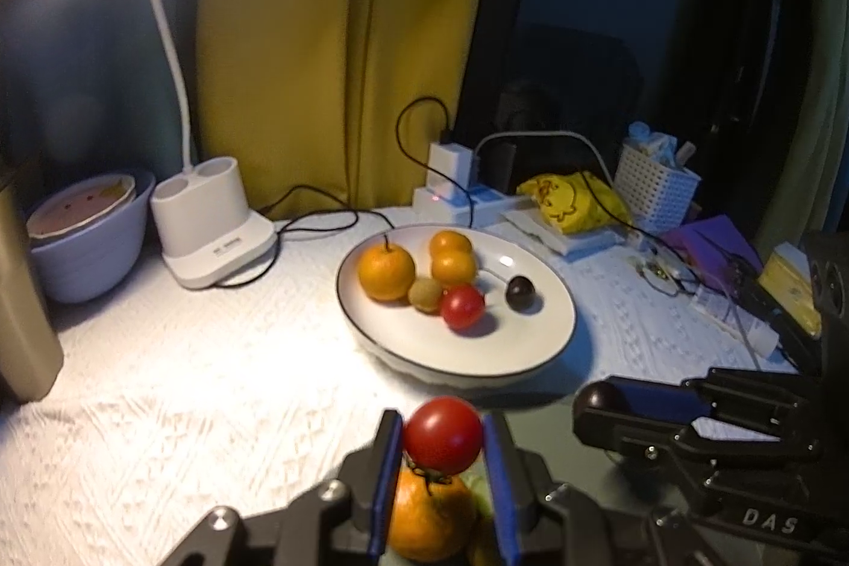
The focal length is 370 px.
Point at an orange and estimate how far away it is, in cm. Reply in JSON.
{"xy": [428, 521], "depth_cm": 13.1}
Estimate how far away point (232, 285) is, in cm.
26.4
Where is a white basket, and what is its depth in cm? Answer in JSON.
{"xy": [655, 189], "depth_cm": 41.2}
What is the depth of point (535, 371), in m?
0.215
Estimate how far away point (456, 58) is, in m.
0.287
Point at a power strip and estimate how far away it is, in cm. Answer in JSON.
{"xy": [441, 208], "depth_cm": 37.8}
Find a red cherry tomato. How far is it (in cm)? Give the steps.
Position in the image: (444, 434)
Edges: (432, 471), (456, 397)
Apparent size = sqrt((456 - 432)^2 + (471 - 397)^2) = 78 px
Actual size: about 2.5 cm
Depth = focal length * actual size / apparent size = 370 * 2.5 / 78 = 11.9 cm
